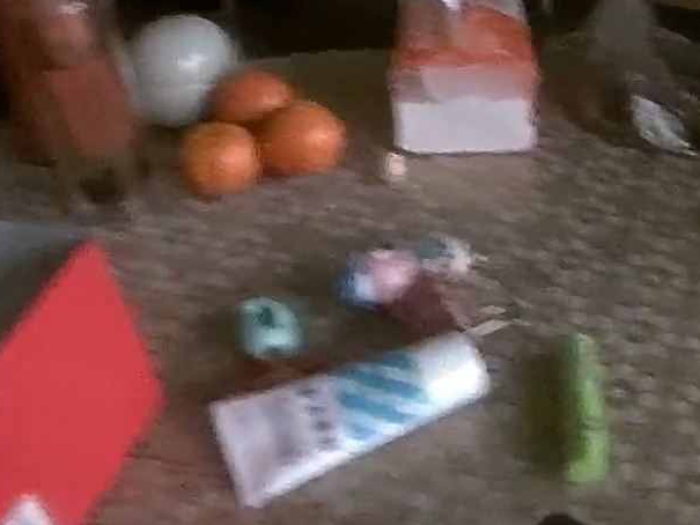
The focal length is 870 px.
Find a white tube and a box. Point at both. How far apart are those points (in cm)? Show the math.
White tube: pixel (281, 438), depth ≈ 38.8 cm
Box: pixel (24, 339), depth ≈ 33.8 cm
Offset in the image plane ≈ 11.4 cm
Depth offset = 38.8 − 33.8 = 5.0 cm
Distance = √(offset in the image plane² + depth offset²) = √(11.4² + 5.0²) = 12.4 cm
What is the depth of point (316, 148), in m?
0.559
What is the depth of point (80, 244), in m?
0.380
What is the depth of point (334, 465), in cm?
39.1
